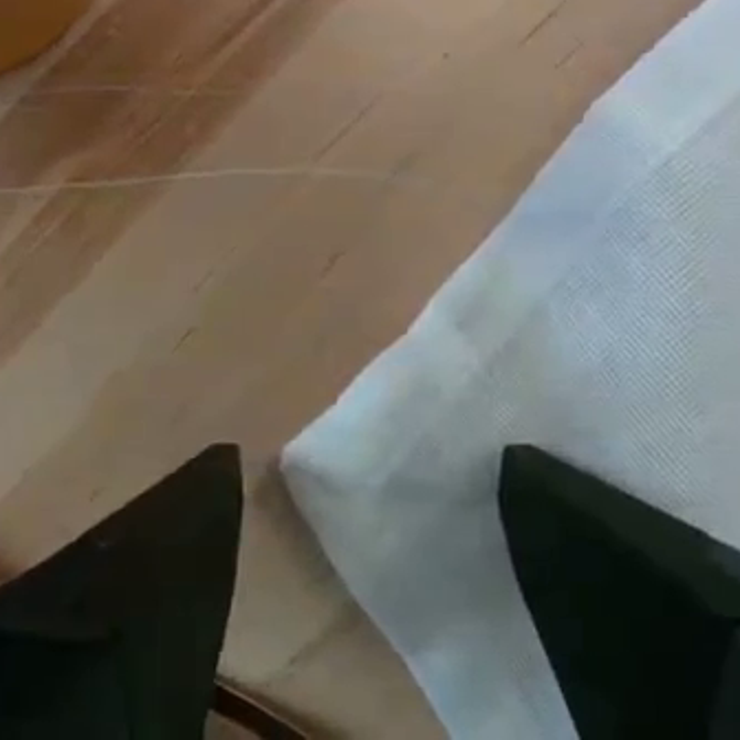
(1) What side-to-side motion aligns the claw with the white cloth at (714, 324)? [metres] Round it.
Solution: Estimate: 0.05 m right.
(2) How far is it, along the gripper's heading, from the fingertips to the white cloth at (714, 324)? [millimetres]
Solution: Roughly 8 mm.
